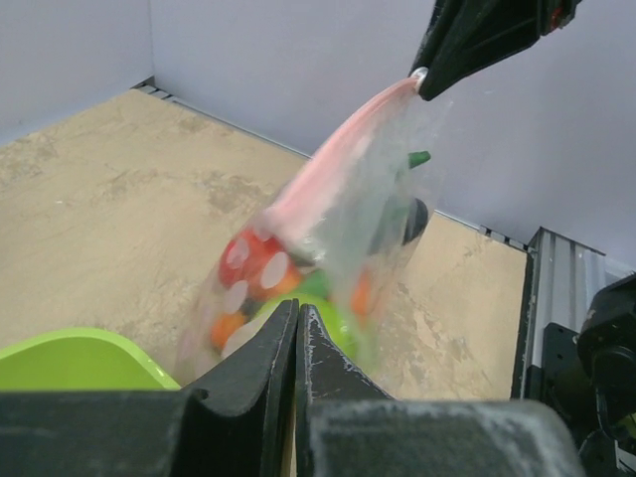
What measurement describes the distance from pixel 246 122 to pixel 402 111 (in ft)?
1.801

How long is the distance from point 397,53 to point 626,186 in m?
0.360

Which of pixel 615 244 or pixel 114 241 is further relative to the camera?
pixel 615 244

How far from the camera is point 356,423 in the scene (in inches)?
1.25

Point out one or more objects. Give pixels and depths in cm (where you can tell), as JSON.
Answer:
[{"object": "metal rail", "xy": [550, 298], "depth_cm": 55.0}, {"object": "red strawberry", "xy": [245, 261]}, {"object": "bag", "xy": [331, 219]}]

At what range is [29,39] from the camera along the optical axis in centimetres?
57.3

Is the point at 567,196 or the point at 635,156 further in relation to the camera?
the point at 567,196

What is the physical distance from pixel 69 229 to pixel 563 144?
0.637 m

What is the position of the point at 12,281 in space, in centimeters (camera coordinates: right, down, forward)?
(-30.8, 4.3, 42.9)

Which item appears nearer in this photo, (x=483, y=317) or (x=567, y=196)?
(x=483, y=317)

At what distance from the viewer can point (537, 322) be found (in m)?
0.516

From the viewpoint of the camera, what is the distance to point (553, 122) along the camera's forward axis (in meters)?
0.566

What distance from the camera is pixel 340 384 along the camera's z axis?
79 millimetres

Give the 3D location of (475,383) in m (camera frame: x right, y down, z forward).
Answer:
(0.164, 0.150, 0.442)

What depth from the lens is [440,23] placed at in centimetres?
27.0

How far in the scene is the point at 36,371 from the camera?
31.5 centimetres

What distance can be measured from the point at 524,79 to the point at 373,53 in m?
0.209

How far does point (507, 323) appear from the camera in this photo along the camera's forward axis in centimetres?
51.2
